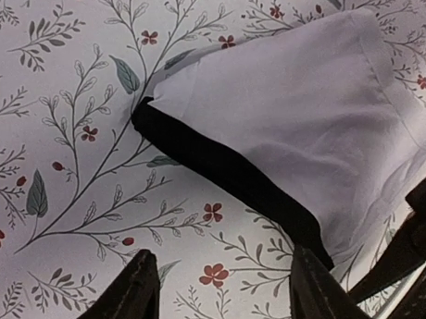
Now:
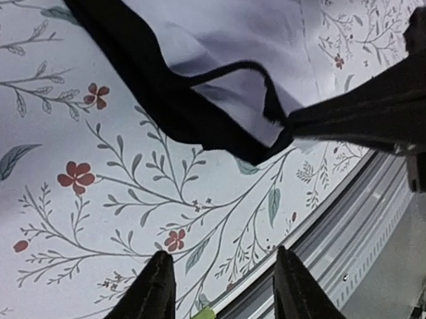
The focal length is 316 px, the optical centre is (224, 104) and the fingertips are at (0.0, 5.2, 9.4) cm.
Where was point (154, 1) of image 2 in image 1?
[232, 124]
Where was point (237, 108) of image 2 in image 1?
[330, 184]
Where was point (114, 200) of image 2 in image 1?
[248, 283]
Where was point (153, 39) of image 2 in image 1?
[241, 157]
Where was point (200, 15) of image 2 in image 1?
[274, 115]
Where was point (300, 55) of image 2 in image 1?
[379, 104]
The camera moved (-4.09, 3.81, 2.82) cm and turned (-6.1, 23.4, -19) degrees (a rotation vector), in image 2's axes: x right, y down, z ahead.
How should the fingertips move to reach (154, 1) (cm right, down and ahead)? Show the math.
Match in image 1: (232, 124)
Lens distortion: too large to triangulate
Depth ~ 17.7 cm
Right of the camera ~ -4.1 cm
Down from the camera ~ -6.1 cm
From the fingertips = (right, down, depth) - fingertips = (-4.1, -6.1, 17.7) - (0.0, 5.2, 9.4) = (-4.1, -11.3, 8.3) cm
Between the fingers? no
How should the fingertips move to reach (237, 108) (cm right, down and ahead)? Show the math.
Match in image 1: (330, 184)
Lens distortion: too large to triangulate
Depth ~ 19.9 cm
Right of the camera = (x - centre x) * depth / focal length = (237 - 224) * 19.9 / 316 = 0.8 cm
Down from the camera = (y - centre y) * depth / focal length = (108 - 104) * 19.9 / 316 = 0.3 cm
From the fingertips = (right, down, depth) - fingertips = (0.8, 0.3, 19.9) - (0.0, 5.2, 9.4) = (0.8, -4.9, 10.5) cm
Between the fingers? no
